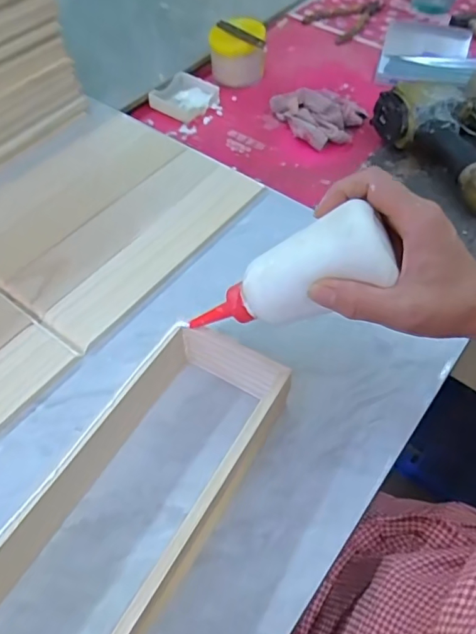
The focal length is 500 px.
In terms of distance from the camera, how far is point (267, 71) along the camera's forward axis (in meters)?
0.750

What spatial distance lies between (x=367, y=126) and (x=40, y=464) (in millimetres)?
552

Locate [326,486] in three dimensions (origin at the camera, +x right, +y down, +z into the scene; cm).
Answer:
(6.6, 12.7, 37.1)

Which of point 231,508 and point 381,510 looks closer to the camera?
point 231,508

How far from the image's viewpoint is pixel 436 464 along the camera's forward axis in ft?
2.804

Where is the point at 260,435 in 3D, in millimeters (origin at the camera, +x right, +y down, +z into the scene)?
(17, 93, 387)

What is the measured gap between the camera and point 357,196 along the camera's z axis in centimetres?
31.7

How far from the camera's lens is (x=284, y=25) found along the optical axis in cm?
82.6

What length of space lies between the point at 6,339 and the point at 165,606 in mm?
258

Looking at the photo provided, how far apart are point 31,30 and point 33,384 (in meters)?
0.400

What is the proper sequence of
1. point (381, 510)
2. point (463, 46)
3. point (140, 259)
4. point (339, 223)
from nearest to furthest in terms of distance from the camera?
point (339, 223)
point (381, 510)
point (140, 259)
point (463, 46)

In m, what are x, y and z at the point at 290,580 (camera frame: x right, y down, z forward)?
(0.036, 0.179, 0.337)

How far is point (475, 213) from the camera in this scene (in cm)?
55.4

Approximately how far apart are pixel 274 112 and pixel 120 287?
362 millimetres

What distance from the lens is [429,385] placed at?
420mm

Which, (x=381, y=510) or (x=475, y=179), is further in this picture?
(x=475, y=179)

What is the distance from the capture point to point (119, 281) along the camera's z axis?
483 mm

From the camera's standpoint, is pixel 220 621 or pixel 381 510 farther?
pixel 381 510

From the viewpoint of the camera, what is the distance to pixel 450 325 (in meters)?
0.311

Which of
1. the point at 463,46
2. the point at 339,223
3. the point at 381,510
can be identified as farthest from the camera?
the point at 463,46

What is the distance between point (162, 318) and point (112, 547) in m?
0.197

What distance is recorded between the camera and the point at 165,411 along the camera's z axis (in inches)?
16.19

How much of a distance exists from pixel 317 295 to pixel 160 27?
25.53 inches
